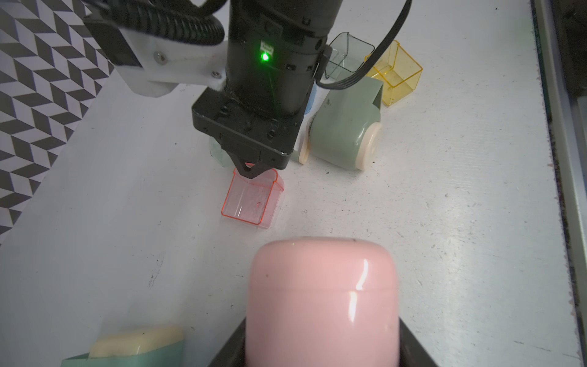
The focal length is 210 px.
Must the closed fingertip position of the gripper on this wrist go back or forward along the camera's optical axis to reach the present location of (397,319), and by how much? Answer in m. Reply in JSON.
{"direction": "back", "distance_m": 0.024}

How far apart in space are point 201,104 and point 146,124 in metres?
0.31

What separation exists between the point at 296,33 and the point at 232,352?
0.437 ft

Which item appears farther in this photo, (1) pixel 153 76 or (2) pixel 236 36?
(1) pixel 153 76

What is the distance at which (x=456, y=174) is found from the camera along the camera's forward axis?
0.22m

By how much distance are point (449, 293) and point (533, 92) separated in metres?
0.24

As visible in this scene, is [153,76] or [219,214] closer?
[153,76]

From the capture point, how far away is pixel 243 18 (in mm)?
104

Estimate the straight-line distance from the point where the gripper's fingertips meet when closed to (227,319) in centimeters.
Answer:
16.8

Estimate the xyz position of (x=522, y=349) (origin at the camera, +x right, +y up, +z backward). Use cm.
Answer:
(17.4, -11.8, -16.8)

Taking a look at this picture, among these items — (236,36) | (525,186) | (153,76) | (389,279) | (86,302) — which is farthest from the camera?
(86,302)

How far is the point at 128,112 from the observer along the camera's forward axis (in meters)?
0.37

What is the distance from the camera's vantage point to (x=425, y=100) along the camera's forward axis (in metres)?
0.26

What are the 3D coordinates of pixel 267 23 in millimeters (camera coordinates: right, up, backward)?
(-22, 81, -102)

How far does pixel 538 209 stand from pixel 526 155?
57 mm

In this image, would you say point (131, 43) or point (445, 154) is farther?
point (445, 154)

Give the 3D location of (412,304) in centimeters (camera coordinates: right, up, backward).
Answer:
(9.4, -9.4, -19.3)

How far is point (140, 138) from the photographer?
13.35 inches

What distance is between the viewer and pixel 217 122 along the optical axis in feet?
0.42

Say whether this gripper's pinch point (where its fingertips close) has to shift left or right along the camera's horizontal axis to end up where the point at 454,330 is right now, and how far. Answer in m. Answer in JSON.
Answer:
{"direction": "right", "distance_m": 0.125}

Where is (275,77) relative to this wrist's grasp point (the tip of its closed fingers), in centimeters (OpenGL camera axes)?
(-2.1, 11.7, -2.7)

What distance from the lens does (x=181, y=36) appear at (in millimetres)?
98

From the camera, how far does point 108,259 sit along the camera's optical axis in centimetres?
27.3

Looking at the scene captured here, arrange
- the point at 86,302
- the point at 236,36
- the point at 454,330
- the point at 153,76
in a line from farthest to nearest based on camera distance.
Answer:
the point at 86,302 → the point at 454,330 → the point at 153,76 → the point at 236,36

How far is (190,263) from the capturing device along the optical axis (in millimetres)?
248

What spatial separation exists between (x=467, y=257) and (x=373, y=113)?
15.8 cm

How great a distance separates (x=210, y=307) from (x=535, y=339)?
303 mm
